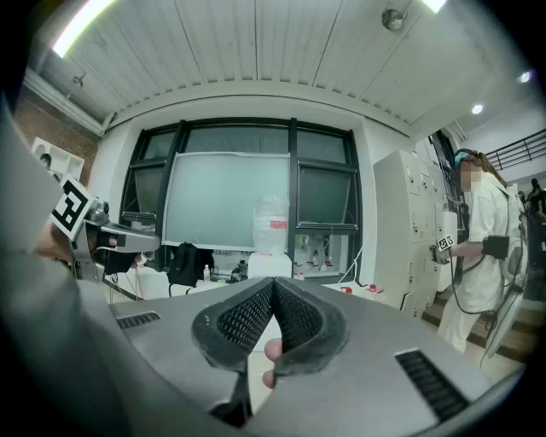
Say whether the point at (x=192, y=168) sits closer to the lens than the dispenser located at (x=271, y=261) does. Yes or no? no
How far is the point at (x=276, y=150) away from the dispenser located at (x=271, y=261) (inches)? approximately 57.4 inches
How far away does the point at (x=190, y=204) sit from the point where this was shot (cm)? approximately 150.8 centimeters
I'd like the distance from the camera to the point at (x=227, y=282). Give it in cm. approximately 134.4 centimeters
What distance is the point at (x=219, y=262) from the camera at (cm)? approximately 159.1 centimeters
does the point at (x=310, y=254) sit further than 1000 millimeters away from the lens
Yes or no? yes
